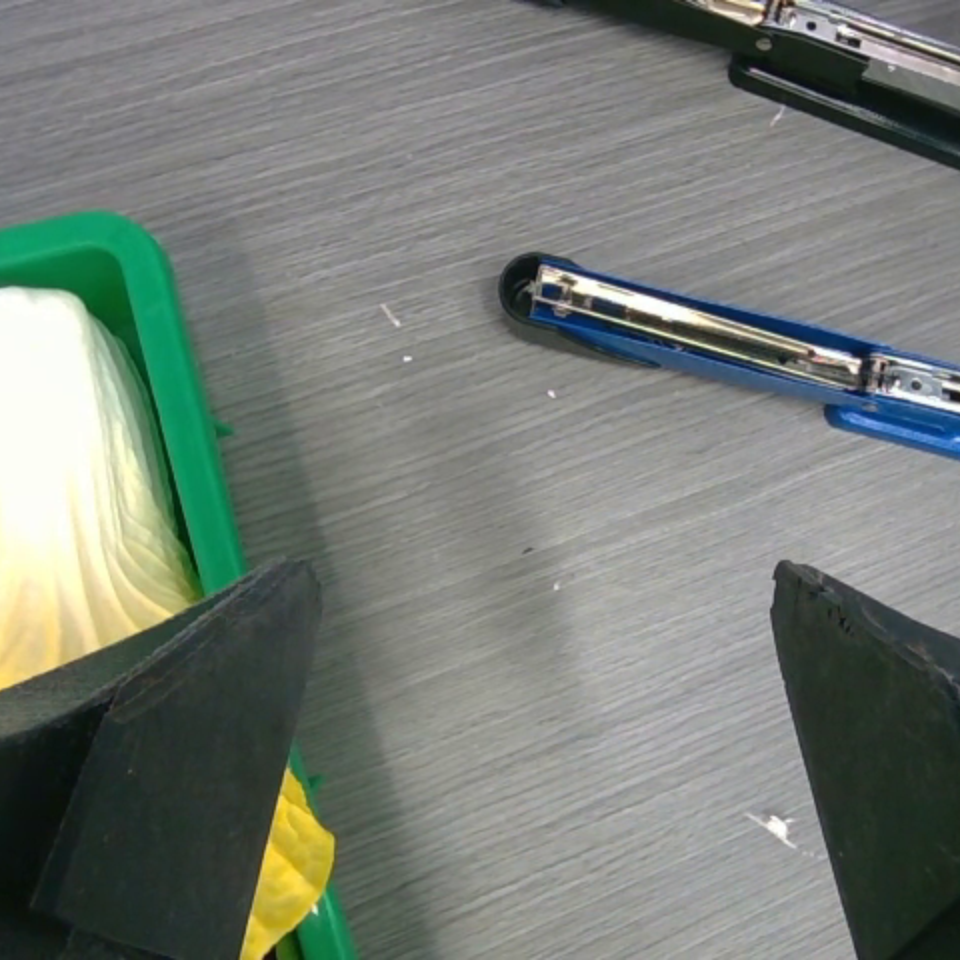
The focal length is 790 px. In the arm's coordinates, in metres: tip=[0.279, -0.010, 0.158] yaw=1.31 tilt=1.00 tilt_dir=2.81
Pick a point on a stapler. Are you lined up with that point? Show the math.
Stapler: pixel (881, 391)
Where the gripper would land if lowered vertically: (502, 580)
Offset right in the image ≈ 0.138 m
Offset up in the image ≈ 0.069 m
Image right, in the arm's axes = (cos(yaw), sin(yaw)) = (cos(1.31), sin(1.31)) = (0.258, 0.966)
Image up, in the arm's axes = (-sin(yaw), cos(yaw)) = (-0.966, 0.258)
Move = offset right × image right + offset up × image up = 0.138 × (0.258, 0.966) + 0.069 × (-0.966, 0.258) = (-0.031, 0.151) m
Target = tip + move = (0.279, -0.010) + (-0.031, 0.151) = (0.248, 0.141) m
Distance to move = √((-0.031)² + 0.151²) = 0.154 m
Lined up (within 0.02 m)? 0.154 ≥ 0.02, so no
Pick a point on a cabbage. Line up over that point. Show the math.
Cabbage: pixel (53, 559)
Where the gripper would land if lowered vertically: (502, 580)
Offset right in the image ≈ -0.119 m
Offset up in the image ≈ 0.004 m
Image right, in the arm's axes = (cos(yaw), sin(yaw)) = (cos(1.31), sin(1.31)) = (0.258, 0.966)
Image up, in the arm's axes = (-sin(yaw), cos(yaw)) = (-0.966, 0.258)
Move = offset right × image right + offset up × image up = -0.119 × (0.258, 0.966) + 0.004 × (-0.966, 0.258) = (-0.035, -0.114) m
Target = tip + move = (0.279, -0.010) + (-0.035, -0.114) = (0.244, -0.124) m
Distance to move = √((-0.035)² + (-0.114)²) = 0.119 m
Already lined up (within 0.02 m)? 0.119 ≥ 0.02, so no
